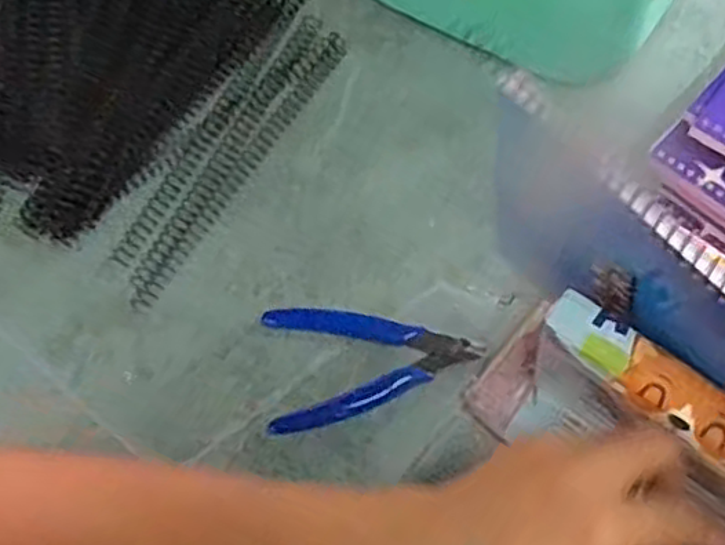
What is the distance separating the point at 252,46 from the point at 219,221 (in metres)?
0.12

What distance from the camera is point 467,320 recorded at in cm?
49.0

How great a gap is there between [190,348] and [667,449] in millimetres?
290

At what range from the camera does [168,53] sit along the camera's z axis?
572 millimetres

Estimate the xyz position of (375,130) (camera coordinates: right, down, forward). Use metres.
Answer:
(0.011, -0.089, 0.557)

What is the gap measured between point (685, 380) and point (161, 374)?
0.30 meters

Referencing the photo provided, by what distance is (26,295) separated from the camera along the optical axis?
21.52 inches

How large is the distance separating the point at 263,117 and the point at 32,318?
0.18 meters

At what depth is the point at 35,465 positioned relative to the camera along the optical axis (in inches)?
13.92

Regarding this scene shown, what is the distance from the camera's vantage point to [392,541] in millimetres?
322

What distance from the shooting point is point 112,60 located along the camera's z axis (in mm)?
555

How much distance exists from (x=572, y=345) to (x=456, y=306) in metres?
0.15

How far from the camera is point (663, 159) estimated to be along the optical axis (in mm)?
450

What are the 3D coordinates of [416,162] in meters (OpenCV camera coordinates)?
(0.036, -0.068, 0.545)

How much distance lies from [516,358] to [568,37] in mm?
205

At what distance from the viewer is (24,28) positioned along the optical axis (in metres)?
0.53

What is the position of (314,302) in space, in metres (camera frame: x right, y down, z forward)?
(-0.026, 0.019, 0.512)

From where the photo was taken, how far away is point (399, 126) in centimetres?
55.6
